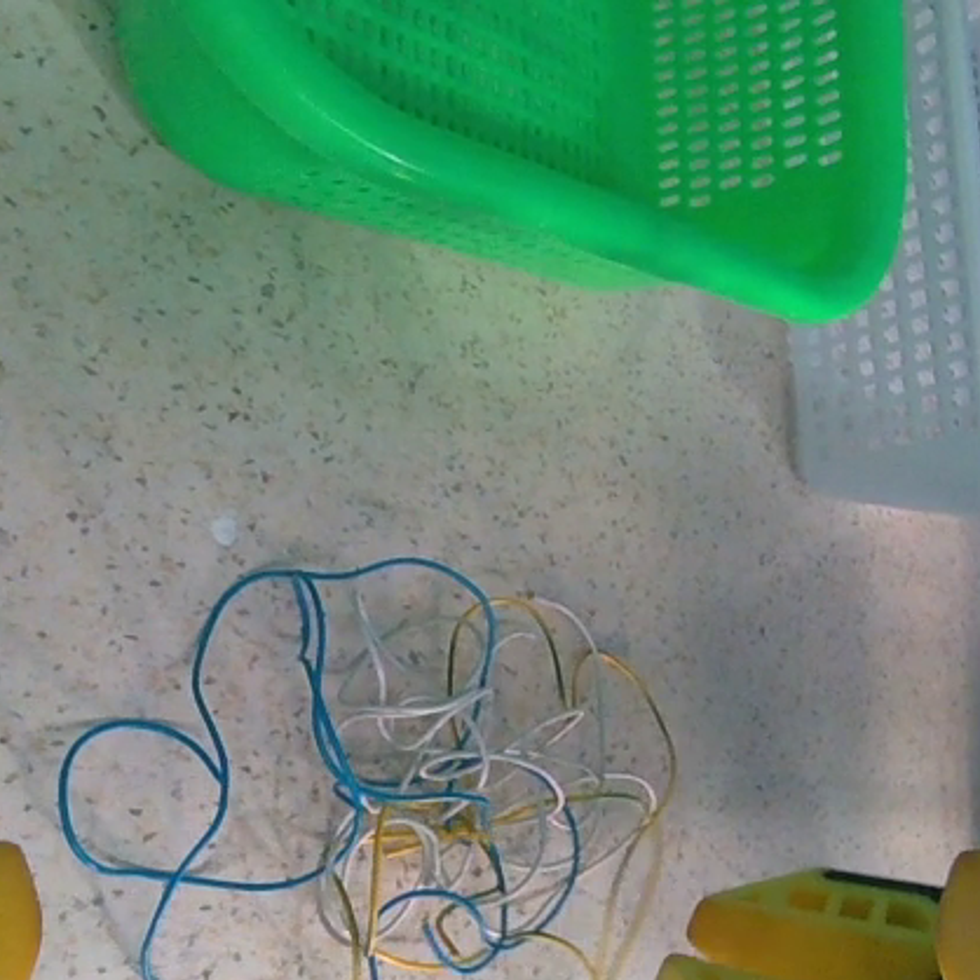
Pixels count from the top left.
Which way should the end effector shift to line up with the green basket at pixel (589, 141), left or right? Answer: Right
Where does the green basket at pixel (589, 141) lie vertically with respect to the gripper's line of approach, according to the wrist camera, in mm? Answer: 58 millimetres up
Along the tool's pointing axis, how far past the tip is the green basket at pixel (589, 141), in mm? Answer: 313 millimetres
